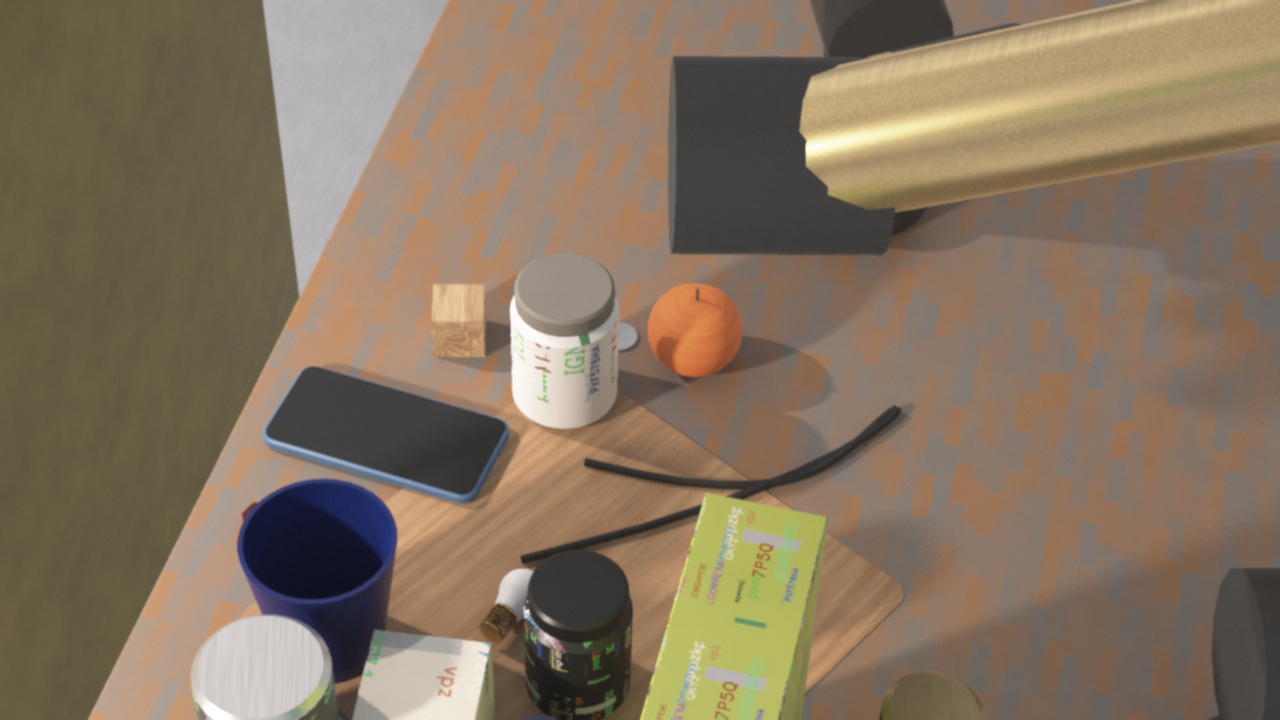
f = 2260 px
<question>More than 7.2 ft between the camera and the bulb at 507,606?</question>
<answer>No.</answer>
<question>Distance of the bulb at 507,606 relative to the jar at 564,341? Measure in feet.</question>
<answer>0.6 ft.</answer>
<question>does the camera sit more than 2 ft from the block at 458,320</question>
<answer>Yes.</answer>
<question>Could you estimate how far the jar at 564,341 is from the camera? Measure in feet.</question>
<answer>4.6 ft.</answer>
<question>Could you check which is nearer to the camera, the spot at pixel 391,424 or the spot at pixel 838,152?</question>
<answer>The spot at pixel 838,152.</answer>
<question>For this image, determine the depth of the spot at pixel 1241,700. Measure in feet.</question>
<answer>3.7 ft.</answer>
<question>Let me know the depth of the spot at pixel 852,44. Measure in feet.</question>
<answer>4.8 ft.</answer>
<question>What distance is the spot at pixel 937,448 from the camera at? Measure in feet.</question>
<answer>4.8 ft.</answer>
